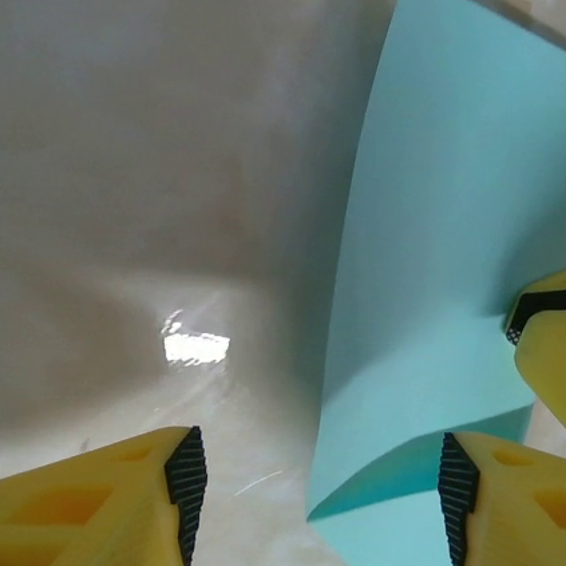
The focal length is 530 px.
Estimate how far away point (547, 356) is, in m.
0.118
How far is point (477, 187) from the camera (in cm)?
12.3
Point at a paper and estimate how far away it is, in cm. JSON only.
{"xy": [495, 145], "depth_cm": 12.0}
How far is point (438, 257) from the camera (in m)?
0.125
